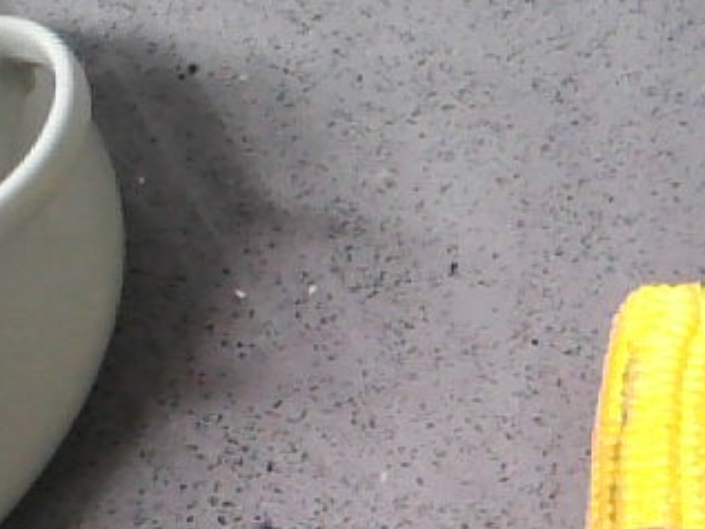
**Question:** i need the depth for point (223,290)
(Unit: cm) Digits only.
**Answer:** 37.6

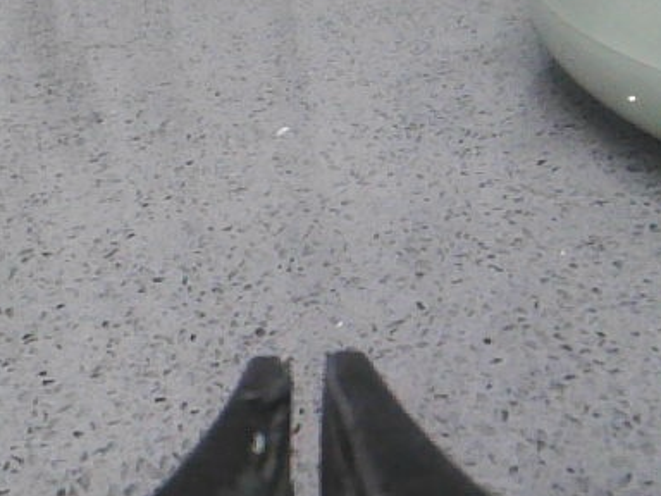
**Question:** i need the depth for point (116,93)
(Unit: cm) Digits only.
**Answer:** 30.0

